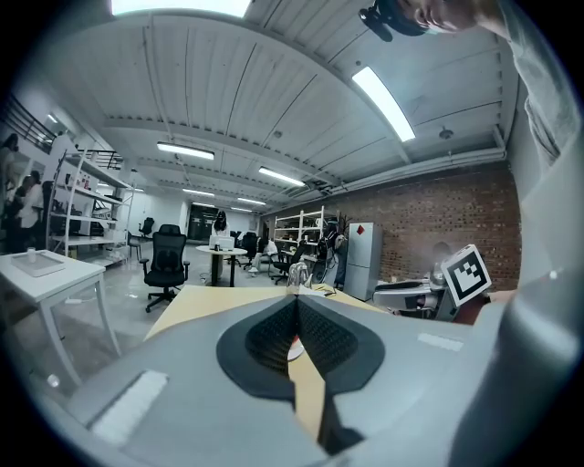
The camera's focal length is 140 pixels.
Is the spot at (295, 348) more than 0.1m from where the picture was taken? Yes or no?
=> Yes.
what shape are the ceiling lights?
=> long rectangles
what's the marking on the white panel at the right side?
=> black and white square marker
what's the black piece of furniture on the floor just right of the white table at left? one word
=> chair
